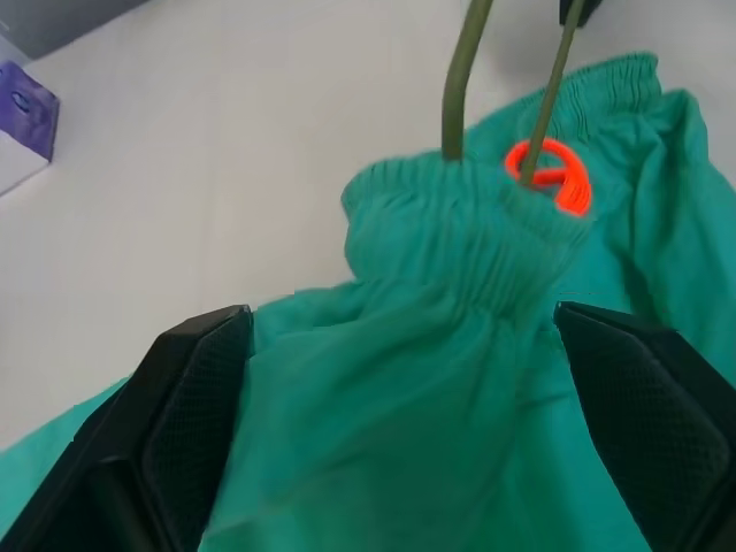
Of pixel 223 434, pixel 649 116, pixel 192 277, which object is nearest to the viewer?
pixel 223 434

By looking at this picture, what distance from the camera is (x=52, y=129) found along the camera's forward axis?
50.1 cm

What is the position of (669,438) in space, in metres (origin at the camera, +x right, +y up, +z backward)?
(0.045, -0.024, -0.066)

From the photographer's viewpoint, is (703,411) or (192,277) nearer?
(703,411)

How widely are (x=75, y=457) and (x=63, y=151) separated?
53.9 cm

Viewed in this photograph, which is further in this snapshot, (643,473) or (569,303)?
(569,303)

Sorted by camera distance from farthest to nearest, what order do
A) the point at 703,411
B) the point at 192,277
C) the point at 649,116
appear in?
1. the point at 192,277
2. the point at 649,116
3. the point at 703,411

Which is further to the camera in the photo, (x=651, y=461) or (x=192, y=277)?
(x=192, y=277)

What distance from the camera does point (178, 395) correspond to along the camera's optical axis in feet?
0.217

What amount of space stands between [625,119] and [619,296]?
85mm

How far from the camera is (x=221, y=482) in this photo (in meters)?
0.079

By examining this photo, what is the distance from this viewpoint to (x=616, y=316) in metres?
0.084

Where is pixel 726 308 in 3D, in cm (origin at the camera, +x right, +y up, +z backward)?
(11.7, -1.0, -14.5)

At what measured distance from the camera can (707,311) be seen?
0.482 ft

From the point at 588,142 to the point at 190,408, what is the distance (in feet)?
0.617

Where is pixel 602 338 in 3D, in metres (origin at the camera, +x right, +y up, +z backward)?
(0.044, -0.011, -0.084)

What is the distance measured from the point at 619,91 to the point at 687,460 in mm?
189

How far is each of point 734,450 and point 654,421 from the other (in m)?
0.013

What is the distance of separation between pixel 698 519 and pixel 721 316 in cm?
11.2

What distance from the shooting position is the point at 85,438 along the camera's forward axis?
0.060 m

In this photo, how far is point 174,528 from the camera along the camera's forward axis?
0.064 metres

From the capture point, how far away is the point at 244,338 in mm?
97

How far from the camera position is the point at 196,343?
7.4 centimetres
